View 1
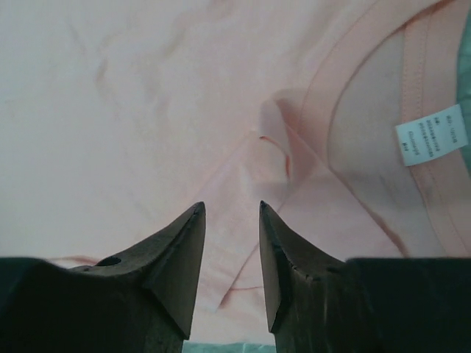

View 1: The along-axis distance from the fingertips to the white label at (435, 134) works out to 4.5 cm.
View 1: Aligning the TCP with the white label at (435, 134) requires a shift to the right.
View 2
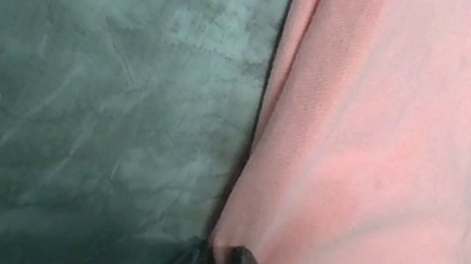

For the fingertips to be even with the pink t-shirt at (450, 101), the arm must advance 6.2 cm.
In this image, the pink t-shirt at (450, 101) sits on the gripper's right.
